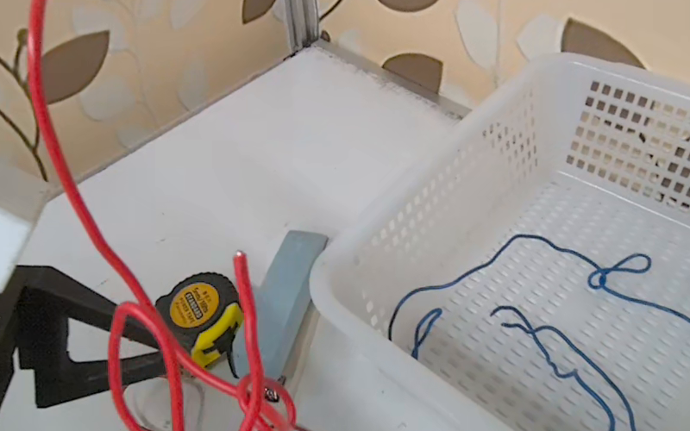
what is distance of the spot at (x=422, y=353) to the camera
=> Around 455 millimetres
If you stretched a string from the spot at (x=422, y=353) straight to the spot at (x=605, y=327), how long would it be?
=> Around 143 millimetres
Tell me the distance between the spot at (x=678, y=271) and the spot at (x=643, y=21).
=> Around 199 millimetres
Which object lies further away from the lens, the spot at (x=63, y=59) or the spot at (x=643, y=21)?
=> The spot at (x=63, y=59)
What's the as-the-crow-flies distance from the spot at (x=635, y=118) to the spot at (x=63, y=59)?
=> Around 586 millimetres
Given the spot at (x=635, y=118) and the spot at (x=241, y=112), return the one closer to the camera.
=> The spot at (x=635, y=118)
